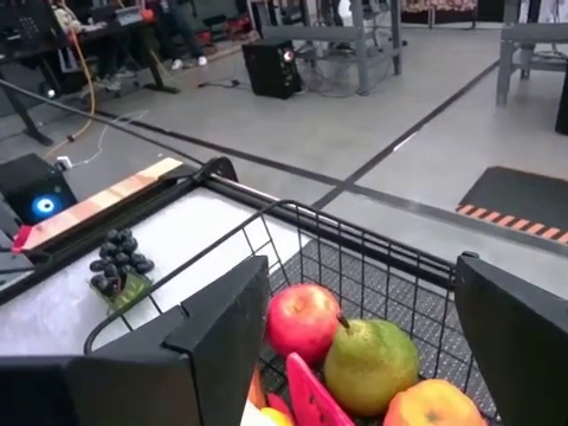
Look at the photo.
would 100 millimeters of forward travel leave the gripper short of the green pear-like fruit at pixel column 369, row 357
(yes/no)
Yes
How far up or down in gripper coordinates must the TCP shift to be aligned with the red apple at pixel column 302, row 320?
In the gripper frame, the vertical correction needed to align with the red apple at pixel column 302, row 320 is 16.3 centimeters down.
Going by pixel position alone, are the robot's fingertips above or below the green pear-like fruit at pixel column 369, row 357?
In the image, the robot's fingertips are above the green pear-like fruit at pixel column 369, row 357.
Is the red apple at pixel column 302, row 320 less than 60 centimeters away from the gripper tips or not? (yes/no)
Yes
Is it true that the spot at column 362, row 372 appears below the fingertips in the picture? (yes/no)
Yes.
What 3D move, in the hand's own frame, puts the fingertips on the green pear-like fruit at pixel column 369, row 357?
It's 1.9 centimeters right, 15.6 centimeters down and 14.0 centimeters forward in the gripper's frame.
